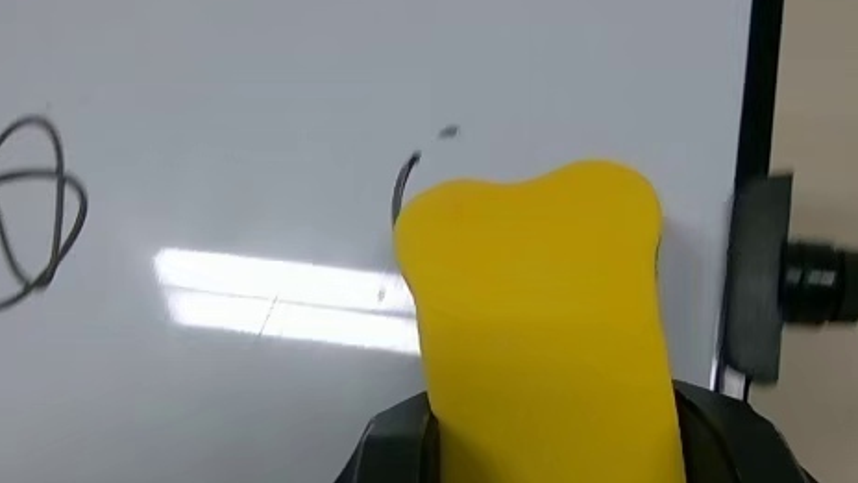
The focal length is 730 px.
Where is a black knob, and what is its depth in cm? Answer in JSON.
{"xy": [825, 289], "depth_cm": 11.9}
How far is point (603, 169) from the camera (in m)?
0.101
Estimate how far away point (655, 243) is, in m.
0.096
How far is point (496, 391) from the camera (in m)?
0.090
